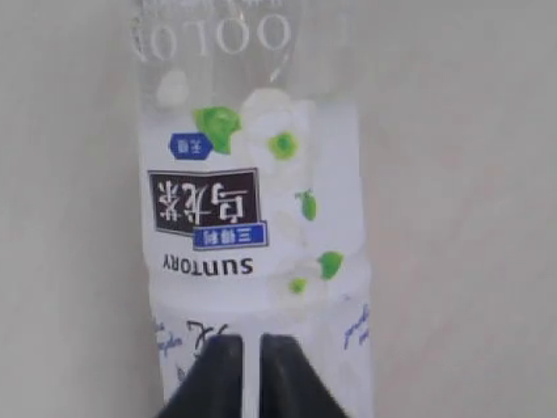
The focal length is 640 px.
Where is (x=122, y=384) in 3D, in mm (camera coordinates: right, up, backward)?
(-57, -64, -232)

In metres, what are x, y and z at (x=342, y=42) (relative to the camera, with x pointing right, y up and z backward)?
(0.021, 0.054, -0.213)

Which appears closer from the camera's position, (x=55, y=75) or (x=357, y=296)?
(x=357, y=296)

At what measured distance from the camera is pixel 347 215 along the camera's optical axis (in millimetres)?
168

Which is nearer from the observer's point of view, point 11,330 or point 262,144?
point 262,144

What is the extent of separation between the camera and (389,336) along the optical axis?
8.93 inches

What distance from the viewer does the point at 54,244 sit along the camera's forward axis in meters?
0.225

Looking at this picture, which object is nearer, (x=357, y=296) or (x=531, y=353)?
(x=357, y=296)

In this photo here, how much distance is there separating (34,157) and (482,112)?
15.2 cm

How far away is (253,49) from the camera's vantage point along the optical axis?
150 mm

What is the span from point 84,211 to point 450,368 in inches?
5.46

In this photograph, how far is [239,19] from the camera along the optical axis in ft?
0.486

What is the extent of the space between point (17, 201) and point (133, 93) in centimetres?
5.6

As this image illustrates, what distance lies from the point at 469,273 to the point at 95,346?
134 mm

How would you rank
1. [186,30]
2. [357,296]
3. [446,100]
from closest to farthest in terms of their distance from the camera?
[186,30] → [357,296] → [446,100]

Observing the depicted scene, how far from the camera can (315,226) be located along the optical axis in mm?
160

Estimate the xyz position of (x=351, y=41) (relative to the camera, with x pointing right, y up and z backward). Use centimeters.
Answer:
(2.4, 5.5, -21.2)

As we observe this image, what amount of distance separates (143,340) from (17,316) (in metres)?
0.046

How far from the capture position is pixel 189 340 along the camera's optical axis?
167 millimetres

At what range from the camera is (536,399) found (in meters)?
0.229

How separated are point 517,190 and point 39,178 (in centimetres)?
16.2

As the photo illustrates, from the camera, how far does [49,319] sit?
229 mm

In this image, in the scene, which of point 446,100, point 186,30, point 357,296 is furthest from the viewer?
point 446,100
